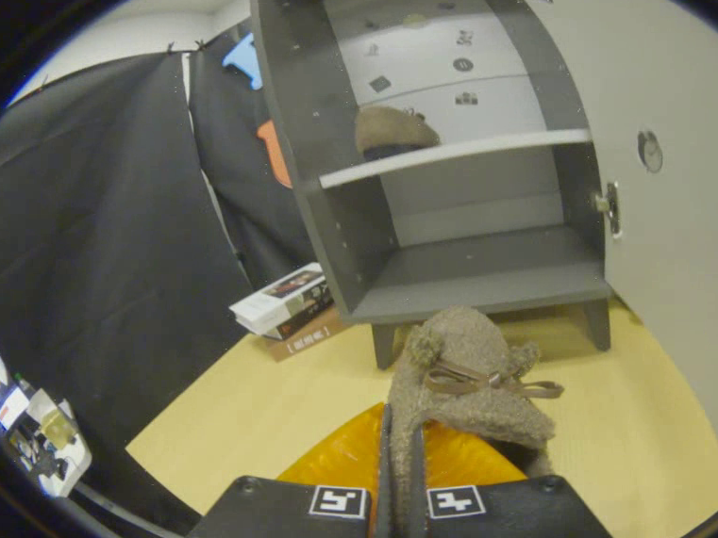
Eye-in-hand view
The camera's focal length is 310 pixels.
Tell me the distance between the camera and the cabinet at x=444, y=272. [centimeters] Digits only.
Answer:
44.8
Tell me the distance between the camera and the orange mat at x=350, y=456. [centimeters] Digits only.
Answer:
9.0
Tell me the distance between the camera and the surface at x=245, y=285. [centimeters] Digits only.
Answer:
110.9
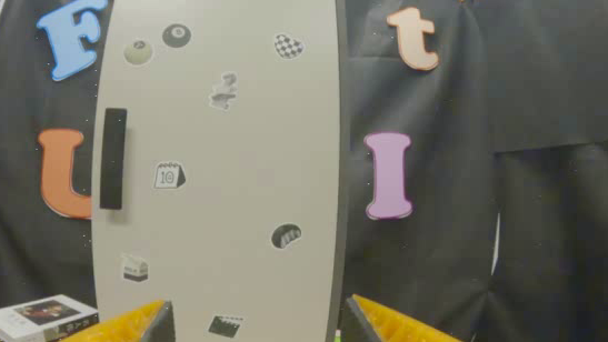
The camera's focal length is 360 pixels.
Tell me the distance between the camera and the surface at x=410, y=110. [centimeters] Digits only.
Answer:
116.7
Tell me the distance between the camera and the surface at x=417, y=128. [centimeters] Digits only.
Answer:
116.4
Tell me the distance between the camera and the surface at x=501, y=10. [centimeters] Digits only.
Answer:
108.9
